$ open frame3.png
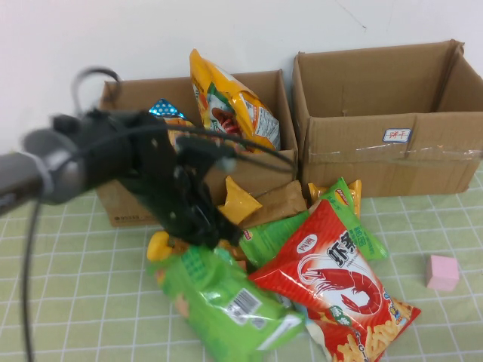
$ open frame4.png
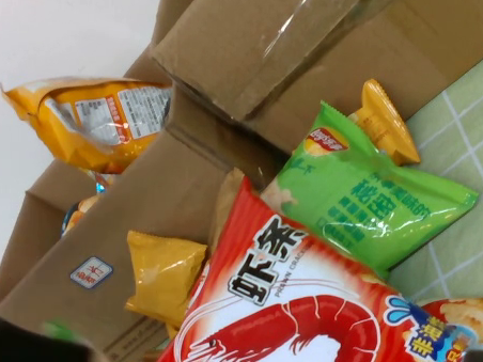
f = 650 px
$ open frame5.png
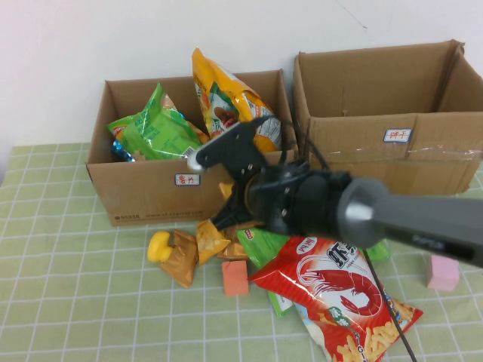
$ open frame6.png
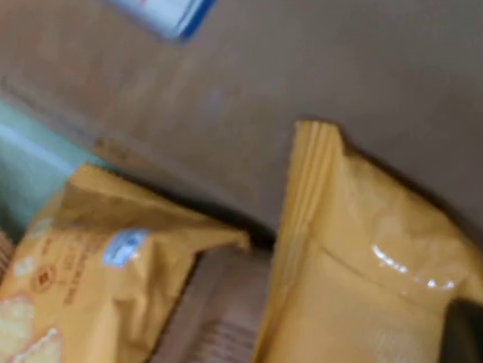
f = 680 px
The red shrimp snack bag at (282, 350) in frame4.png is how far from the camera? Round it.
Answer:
That's 33 cm.
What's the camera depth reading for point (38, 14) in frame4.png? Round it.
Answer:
Approximately 67 cm.
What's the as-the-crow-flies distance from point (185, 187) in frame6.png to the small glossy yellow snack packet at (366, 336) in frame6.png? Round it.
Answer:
My estimate is 8 cm.
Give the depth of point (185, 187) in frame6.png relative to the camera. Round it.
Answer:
Around 19 cm.
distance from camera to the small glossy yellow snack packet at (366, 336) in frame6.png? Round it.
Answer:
About 13 cm from the camera.
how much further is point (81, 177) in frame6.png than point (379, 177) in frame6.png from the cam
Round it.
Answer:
8 cm.
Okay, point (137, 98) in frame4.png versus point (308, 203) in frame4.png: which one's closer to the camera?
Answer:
Point (308, 203) in frame4.png sits closer.
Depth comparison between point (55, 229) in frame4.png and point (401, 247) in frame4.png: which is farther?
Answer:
Point (55, 229) in frame4.png is further away.
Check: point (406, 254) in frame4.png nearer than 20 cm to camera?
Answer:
No.
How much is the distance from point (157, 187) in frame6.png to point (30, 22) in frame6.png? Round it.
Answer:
My estimate is 7 cm.
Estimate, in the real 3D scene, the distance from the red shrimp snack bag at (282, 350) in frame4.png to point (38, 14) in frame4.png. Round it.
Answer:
It comes to 48 cm.
